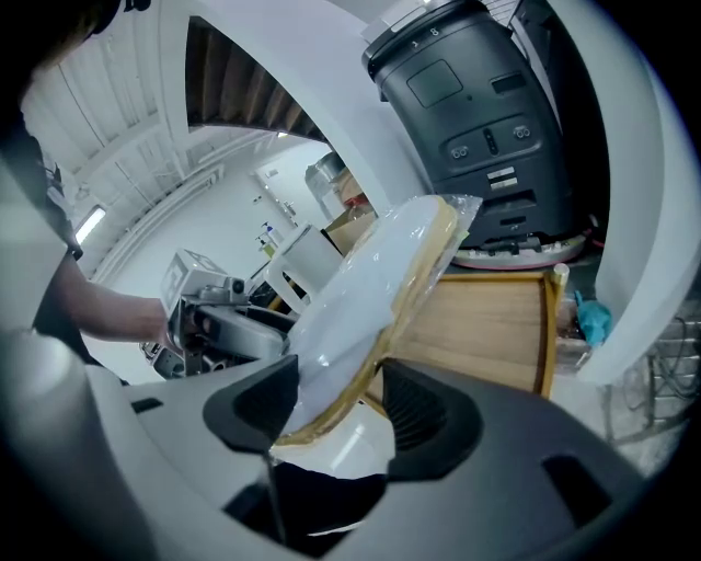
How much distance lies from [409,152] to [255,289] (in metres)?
1.02

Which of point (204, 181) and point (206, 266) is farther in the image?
point (204, 181)

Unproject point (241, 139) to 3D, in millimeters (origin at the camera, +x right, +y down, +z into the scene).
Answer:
(-1662, -2273, 1937)

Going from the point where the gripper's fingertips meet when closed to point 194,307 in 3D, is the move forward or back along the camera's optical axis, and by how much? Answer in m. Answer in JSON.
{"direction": "forward", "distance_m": 0.026}

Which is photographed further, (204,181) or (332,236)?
(204,181)

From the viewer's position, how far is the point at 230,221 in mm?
2576

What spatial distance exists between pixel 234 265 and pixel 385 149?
297.1 centimetres

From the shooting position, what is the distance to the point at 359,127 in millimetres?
537

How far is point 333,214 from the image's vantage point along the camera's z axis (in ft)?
4.77

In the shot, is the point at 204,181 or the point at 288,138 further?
the point at 288,138

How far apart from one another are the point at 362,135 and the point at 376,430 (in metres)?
0.87

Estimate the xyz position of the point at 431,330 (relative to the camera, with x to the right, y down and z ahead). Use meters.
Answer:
(0.156, 0.091, 0.273)

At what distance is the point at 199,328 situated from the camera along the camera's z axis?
13.1 centimetres

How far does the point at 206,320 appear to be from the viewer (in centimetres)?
12.6

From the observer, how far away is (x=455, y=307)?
0.27 m

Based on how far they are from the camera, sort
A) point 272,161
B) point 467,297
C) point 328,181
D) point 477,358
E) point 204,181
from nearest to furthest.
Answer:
point 477,358 < point 467,297 < point 328,181 < point 204,181 < point 272,161

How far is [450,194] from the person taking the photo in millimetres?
555

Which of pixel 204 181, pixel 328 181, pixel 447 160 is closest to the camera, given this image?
pixel 447 160

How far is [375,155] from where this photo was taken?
0.59 metres

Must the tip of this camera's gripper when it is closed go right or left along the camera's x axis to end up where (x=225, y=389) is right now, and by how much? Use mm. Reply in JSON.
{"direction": "left", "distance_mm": 35}

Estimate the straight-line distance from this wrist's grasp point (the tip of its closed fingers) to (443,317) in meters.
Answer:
0.25

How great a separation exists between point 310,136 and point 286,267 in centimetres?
268.1

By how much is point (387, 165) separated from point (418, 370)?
0.80 meters

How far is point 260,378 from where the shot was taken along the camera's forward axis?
6.0 cm

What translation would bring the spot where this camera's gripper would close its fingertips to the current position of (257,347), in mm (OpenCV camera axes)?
(-62, 2, 13)

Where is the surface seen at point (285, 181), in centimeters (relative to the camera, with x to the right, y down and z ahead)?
(-122.8, -206.0, 305.4)

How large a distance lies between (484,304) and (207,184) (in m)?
3.79
